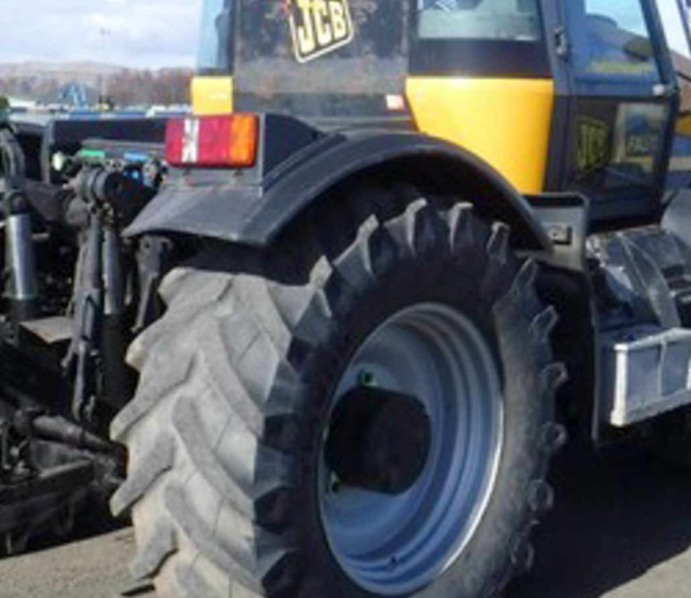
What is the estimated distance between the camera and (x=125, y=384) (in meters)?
4.39

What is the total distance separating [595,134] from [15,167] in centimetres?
210

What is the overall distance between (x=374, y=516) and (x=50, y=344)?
1.13 meters

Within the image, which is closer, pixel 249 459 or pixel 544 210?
pixel 249 459

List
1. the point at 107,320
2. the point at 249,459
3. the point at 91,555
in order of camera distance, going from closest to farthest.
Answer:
1. the point at 249,459
2. the point at 107,320
3. the point at 91,555

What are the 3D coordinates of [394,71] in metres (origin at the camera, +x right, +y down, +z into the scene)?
(0.17, -0.79, 4.83)

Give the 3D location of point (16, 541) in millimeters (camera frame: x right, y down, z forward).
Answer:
(-1175, 864, 5088)

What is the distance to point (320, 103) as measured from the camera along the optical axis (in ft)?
16.5

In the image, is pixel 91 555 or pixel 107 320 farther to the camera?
pixel 91 555

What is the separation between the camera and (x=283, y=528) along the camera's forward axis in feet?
11.9

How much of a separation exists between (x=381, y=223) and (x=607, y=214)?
1804mm

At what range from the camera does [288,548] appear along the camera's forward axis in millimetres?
3648

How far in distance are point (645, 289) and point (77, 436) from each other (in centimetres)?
215

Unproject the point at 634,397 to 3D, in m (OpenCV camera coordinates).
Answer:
(0.97, 0.33, 4.76)

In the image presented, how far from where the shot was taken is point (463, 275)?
13.5 ft

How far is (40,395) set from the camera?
4.31 metres

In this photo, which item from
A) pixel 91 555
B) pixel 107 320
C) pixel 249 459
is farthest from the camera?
pixel 91 555

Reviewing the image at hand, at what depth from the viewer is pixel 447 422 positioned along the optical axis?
4.43 meters

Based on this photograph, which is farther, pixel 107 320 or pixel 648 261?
pixel 648 261

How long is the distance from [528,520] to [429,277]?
0.90 m

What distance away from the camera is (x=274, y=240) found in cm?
373

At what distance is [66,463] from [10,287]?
76cm

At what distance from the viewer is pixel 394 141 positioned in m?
3.98
